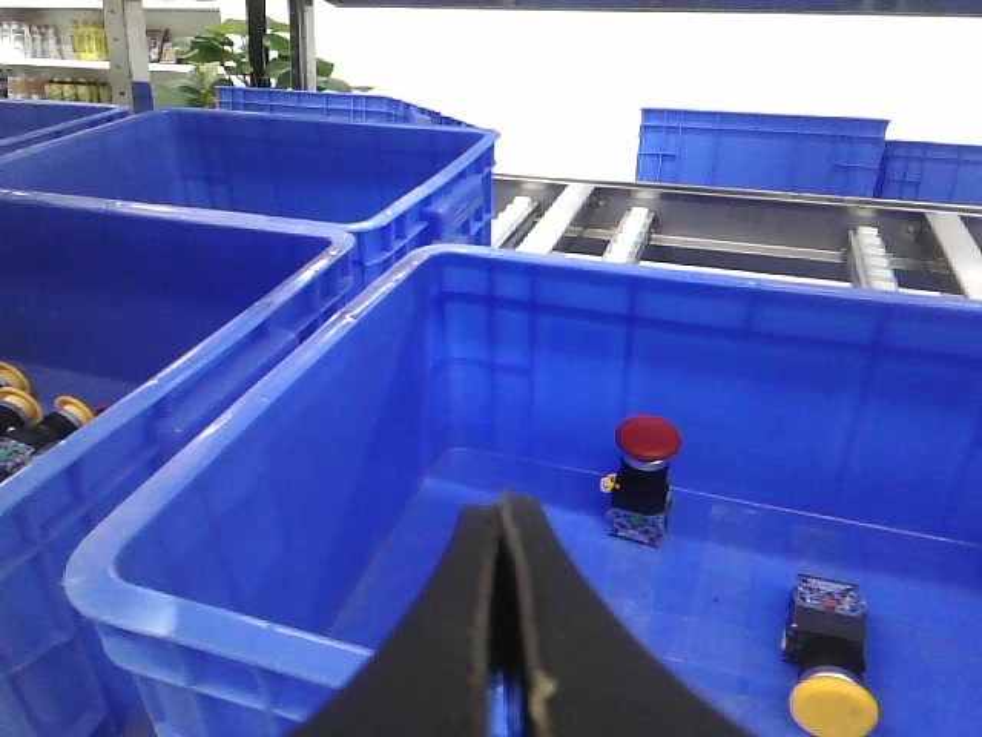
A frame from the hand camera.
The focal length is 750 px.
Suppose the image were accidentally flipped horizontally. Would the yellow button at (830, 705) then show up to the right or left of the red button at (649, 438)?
left
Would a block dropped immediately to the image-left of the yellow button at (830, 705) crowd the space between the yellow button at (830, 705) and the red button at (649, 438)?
yes
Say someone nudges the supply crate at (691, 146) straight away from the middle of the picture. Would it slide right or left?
right
